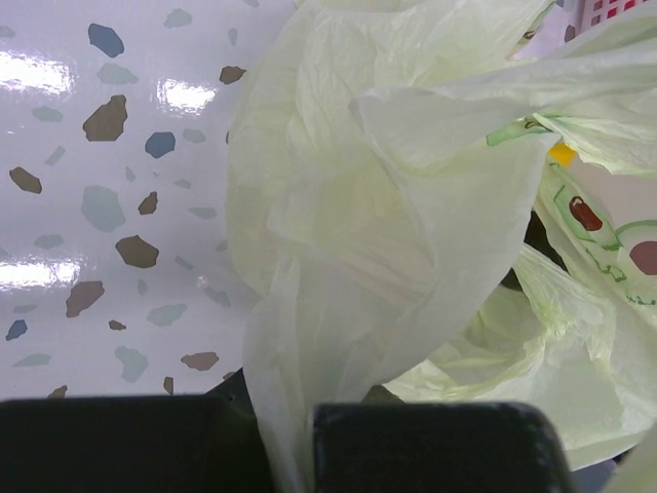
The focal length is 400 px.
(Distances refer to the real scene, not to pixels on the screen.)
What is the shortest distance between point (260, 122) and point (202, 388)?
0.159 meters

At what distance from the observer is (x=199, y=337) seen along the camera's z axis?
0.231 meters

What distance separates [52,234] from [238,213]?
9.0cm

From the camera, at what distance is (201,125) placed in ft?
0.696

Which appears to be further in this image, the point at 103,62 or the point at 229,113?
the point at 229,113

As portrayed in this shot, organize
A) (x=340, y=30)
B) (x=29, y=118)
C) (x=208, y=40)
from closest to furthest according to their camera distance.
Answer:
(x=29, y=118)
(x=208, y=40)
(x=340, y=30)

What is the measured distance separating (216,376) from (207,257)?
0.241ft

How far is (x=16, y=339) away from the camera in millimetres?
192

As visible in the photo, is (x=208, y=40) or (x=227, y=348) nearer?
(x=208, y=40)

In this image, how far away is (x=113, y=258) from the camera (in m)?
0.204

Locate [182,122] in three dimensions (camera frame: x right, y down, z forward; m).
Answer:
(-0.080, -0.066, 0.207)

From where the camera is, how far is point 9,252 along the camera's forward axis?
0.605 ft

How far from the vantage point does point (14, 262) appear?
0.611ft

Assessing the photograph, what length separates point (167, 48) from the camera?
199 mm

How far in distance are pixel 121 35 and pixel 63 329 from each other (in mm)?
147

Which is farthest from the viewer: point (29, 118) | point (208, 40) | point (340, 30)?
point (340, 30)

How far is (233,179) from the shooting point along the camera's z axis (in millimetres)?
223

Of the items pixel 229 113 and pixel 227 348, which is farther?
pixel 227 348

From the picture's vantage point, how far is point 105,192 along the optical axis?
0.648 ft

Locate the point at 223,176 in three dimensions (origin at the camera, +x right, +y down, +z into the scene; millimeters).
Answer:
(-62, -41, 222)

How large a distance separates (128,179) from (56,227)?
40mm

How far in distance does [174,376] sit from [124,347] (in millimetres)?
32

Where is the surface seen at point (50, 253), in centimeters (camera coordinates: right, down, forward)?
(-13.8, 0.2, 19.2)
